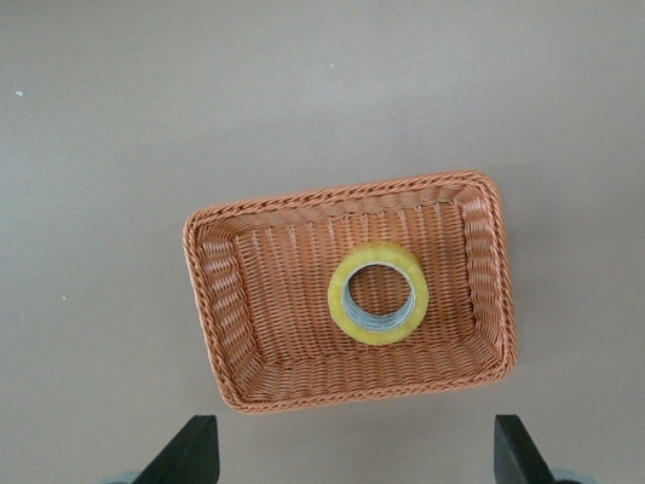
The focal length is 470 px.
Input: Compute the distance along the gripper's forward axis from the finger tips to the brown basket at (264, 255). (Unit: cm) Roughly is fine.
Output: 40 cm
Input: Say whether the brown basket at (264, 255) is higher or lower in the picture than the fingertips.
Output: Higher
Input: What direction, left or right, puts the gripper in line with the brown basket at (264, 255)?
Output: Left
